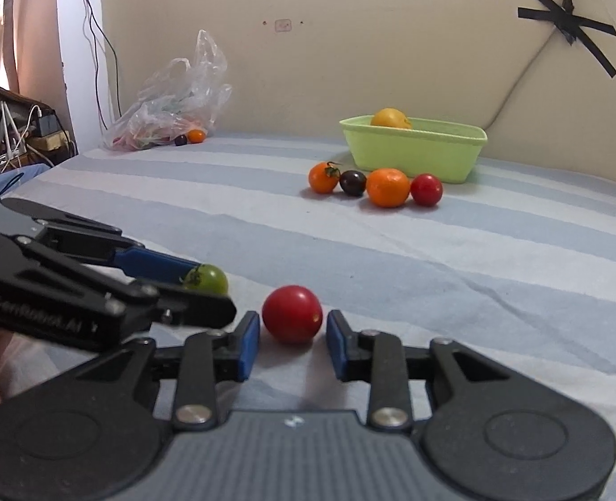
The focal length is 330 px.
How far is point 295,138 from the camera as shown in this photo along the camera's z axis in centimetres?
58.3

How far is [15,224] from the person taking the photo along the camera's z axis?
0.118m

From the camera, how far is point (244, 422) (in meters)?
0.053

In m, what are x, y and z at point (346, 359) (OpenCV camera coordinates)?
(0.013, 0.035, 0.102)

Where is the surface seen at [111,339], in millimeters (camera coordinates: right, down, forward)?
(-69, 32, 99)

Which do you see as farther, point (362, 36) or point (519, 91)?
point (362, 36)

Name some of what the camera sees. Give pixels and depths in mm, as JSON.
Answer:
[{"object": "red tomato", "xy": [292, 314], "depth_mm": 142}, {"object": "plastic bag", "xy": [169, 100], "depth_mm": 567}, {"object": "green tomato", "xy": [207, 279], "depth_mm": 175}]

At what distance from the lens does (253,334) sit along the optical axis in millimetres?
125

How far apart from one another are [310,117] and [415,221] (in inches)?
16.17

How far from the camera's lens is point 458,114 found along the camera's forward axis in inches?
18.81

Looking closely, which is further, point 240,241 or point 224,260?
point 240,241

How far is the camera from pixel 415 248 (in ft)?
0.742

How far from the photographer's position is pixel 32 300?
77 millimetres

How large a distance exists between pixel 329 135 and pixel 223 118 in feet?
0.803

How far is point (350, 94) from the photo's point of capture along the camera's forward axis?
53.9 centimetres

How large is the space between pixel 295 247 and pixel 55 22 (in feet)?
3.015

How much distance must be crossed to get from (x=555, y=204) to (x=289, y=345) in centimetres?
32.9

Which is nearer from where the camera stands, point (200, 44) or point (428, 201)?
point (428, 201)
